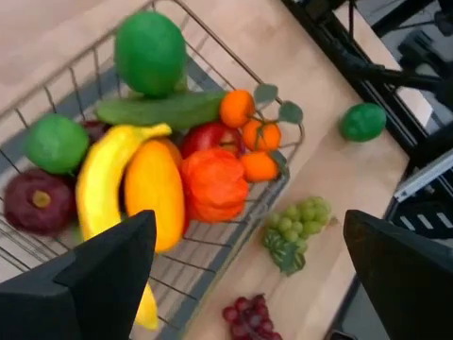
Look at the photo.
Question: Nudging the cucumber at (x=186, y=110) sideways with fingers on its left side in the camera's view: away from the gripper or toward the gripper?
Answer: toward the gripper

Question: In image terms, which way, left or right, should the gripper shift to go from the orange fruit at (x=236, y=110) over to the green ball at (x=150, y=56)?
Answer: left

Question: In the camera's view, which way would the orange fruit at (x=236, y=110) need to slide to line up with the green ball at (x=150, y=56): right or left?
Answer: left

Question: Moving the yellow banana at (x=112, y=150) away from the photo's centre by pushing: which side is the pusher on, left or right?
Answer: right

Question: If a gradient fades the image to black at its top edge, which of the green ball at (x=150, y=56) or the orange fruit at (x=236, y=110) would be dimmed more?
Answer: the green ball

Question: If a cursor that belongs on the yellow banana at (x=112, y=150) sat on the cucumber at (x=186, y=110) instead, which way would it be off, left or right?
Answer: right

